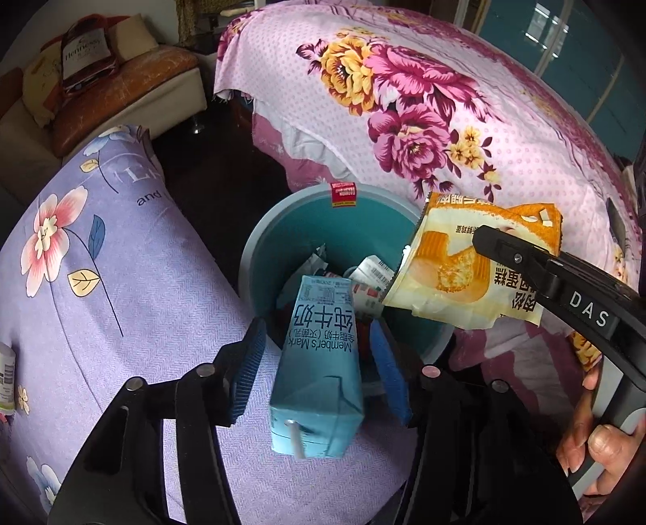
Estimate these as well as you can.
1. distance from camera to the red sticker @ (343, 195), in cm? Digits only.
29.2
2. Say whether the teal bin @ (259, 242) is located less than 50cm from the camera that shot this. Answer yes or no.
Yes.
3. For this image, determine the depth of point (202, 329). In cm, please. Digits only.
15.7
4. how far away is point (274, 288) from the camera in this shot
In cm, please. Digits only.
33.9
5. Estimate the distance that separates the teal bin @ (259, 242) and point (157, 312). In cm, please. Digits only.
12.5
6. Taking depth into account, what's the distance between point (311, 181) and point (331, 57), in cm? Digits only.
29.9
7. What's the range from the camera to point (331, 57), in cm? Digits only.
27.6
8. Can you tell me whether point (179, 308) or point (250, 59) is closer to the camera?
point (179, 308)
